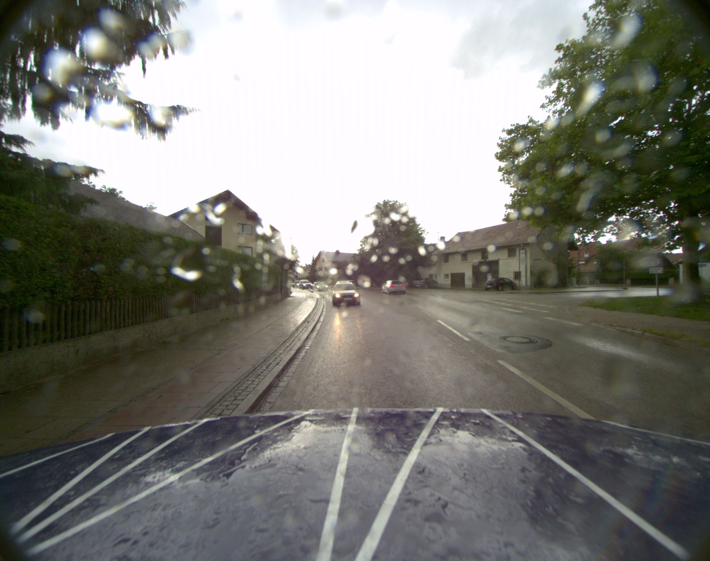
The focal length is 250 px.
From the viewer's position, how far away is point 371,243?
137 ft

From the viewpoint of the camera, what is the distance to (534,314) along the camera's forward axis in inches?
399

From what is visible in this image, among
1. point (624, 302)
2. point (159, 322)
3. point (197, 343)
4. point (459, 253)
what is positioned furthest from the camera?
point (459, 253)

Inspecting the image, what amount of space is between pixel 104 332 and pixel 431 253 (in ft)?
140

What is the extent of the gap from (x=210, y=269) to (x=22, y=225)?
461 cm

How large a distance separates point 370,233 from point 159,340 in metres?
38.5

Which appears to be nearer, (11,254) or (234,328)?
(11,254)

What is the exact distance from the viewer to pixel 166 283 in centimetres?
603

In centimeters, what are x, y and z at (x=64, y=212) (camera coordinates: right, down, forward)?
(-601, -144, 512)

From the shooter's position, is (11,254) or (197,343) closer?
(11,254)

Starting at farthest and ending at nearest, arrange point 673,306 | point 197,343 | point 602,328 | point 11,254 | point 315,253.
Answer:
point 315,253
point 673,306
point 602,328
point 197,343
point 11,254

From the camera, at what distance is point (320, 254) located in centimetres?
7757

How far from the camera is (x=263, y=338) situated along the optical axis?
693 centimetres

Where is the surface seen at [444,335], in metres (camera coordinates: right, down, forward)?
(2.51, 1.48, 7.05)

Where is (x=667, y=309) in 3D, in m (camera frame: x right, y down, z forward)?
(12.21, 1.04, 9.79)

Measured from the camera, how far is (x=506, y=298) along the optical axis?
17.4 meters

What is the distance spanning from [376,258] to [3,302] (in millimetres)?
39738

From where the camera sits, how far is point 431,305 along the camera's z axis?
602 inches

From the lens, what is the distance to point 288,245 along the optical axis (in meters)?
21.0

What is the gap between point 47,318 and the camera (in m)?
3.69

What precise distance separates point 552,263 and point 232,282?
35573 millimetres

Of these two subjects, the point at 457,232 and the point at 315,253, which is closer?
the point at 457,232

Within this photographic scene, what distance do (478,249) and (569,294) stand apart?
46.1 ft
